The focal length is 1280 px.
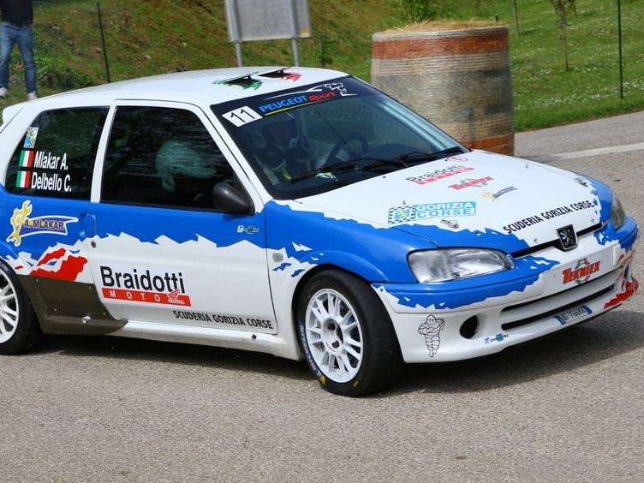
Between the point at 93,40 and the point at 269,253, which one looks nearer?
the point at 269,253

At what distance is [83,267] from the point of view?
759 cm

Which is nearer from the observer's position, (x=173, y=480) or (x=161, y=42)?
(x=173, y=480)

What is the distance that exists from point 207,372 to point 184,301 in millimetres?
486

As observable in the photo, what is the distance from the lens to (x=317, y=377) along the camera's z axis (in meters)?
6.66

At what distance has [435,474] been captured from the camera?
5.31 meters

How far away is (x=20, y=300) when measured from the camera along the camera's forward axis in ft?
26.2

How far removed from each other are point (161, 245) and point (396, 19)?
41204mm

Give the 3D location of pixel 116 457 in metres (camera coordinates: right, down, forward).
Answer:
(-0.96, 1.01, 5.93)

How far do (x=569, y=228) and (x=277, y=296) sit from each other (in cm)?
154

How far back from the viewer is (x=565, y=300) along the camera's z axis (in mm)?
6478

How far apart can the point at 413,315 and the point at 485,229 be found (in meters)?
0.55

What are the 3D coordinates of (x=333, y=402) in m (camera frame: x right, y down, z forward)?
(0.06, 0.81, 6.48)

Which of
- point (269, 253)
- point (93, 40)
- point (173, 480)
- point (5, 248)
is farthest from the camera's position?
point (93, 40)

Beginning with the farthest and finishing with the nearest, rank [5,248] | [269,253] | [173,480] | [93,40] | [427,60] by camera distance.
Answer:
[93,40] → [427,60] → [5,248] → [269,253] → [173,480]

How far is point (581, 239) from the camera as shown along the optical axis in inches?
259

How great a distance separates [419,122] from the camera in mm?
7873

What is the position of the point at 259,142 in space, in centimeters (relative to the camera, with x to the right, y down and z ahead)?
(-34, -55, 706)

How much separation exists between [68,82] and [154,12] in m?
9.91

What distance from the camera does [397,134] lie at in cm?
754

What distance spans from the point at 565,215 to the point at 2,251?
3545 millimetres

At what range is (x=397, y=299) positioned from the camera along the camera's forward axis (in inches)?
243
